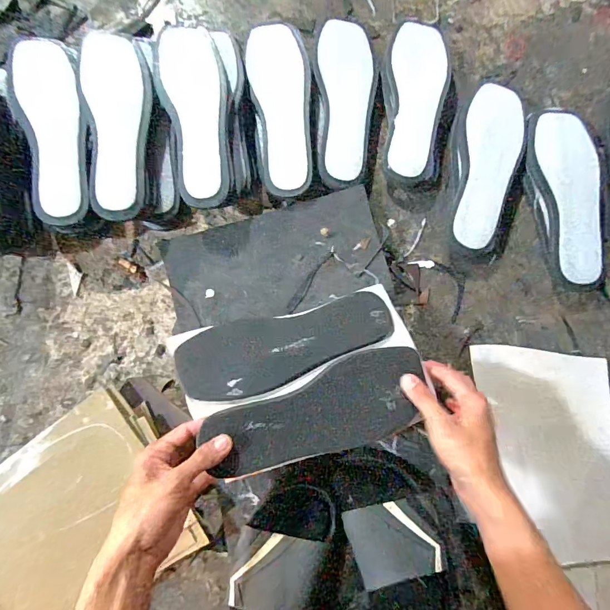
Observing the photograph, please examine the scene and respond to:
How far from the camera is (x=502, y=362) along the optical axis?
506mm

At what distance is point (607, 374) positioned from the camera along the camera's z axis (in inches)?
19.52

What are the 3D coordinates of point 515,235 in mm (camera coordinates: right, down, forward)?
(286, -95, 532)

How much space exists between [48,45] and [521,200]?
25.97 inches

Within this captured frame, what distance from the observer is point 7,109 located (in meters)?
0.508

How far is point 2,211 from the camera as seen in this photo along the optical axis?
0.492m

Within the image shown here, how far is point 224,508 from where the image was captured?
1.584ft

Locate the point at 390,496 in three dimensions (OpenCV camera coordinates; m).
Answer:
(0.100, 0.222, 0.454)

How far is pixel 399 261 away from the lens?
54.1cm

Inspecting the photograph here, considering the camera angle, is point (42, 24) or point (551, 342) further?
point (42, 24)

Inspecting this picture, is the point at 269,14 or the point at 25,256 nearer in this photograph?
the point at 25,256

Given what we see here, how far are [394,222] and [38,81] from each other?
1.626 ft

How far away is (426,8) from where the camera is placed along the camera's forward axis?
59.9cm

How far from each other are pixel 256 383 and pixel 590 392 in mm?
424

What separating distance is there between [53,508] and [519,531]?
1.636 feet

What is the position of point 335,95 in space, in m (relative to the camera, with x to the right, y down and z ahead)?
(0.042, -0.290, 0.541)

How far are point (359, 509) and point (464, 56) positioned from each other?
648 mm

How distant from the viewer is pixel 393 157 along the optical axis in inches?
21.11

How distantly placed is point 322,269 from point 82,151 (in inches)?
13.55

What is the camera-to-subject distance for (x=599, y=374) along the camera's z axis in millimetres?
499

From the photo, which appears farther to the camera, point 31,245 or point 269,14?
point 269,14
